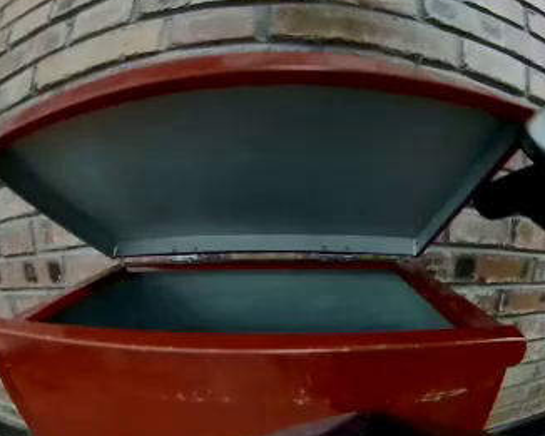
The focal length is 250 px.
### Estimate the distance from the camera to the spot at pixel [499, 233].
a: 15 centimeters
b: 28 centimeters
b: 28 centimeters

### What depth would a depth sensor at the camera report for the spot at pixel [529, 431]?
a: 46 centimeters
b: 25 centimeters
b: 25 centimeters

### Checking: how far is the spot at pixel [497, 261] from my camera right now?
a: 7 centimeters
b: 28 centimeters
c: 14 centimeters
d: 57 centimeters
b: 28 centimeters

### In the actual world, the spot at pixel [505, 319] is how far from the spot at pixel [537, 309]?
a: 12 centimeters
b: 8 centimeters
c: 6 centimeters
b: 8 centimeters

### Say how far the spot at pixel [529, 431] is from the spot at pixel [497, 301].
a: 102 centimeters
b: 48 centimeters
b: 48 centimeters

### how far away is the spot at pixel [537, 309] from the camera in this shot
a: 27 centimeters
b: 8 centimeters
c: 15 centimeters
a: 27 centimeters

